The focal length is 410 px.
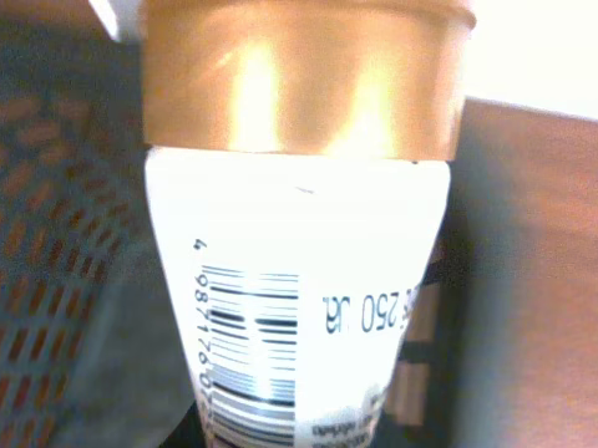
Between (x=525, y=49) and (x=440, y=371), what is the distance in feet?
1.137

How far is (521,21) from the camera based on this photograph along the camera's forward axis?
39.7cm

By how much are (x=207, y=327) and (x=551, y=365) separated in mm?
462

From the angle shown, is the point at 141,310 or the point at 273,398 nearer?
the point at 273,398

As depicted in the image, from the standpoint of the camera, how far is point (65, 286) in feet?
1.104

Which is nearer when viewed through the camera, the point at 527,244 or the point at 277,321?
the point at 277,321

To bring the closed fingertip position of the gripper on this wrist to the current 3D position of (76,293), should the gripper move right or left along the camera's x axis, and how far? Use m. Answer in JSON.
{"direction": "left", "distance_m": 0.195}

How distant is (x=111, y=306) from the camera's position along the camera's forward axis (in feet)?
1.280

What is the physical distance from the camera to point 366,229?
6.0 cm

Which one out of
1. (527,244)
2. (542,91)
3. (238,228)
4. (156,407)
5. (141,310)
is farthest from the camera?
(542,91)

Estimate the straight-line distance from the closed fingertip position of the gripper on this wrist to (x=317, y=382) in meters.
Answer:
0.035

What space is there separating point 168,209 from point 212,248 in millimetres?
11

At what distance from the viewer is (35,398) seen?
32.2 centimetres

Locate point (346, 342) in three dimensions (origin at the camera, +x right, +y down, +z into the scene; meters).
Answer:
(0.007, 0.018, 0.062)

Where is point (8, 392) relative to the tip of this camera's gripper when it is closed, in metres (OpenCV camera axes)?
(-0.213, 0.091, 0.197)

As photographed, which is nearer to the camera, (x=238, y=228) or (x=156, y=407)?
(x=238, y=228)

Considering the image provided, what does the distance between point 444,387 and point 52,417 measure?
366 mm

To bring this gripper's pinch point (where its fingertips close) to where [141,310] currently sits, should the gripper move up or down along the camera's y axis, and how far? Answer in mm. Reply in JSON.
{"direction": "down", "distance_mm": 50}

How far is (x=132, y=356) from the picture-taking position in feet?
1.237

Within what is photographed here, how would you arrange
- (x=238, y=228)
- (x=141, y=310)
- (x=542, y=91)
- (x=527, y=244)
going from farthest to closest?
(x=542, y=91) > (x=527, y=244) > (x=141, y=310) > (x=238, y=228)

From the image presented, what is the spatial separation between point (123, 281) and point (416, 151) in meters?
0.392

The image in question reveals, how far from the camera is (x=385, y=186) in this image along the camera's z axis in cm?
6.0

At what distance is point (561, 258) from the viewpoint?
0.447 metres

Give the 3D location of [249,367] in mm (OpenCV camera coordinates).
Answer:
(-8, 22, 62)

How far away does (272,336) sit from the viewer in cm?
6.0

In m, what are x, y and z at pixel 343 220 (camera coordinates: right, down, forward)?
(0.006, 0.000, 0.058)

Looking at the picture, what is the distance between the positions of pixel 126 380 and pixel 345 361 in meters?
0.372
